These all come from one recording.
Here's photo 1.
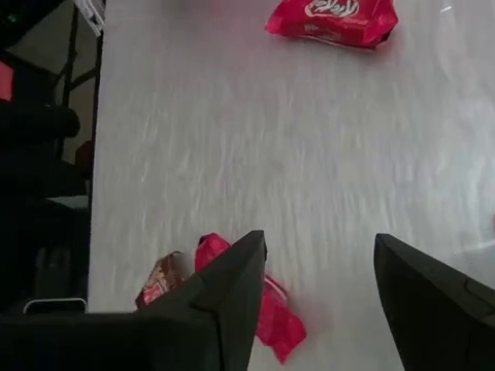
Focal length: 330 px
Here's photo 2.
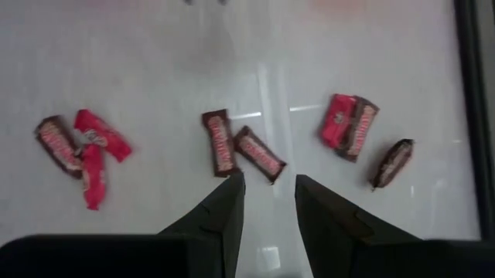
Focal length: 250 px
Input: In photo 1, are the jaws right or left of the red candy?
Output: left
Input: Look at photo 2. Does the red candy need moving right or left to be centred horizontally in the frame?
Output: right
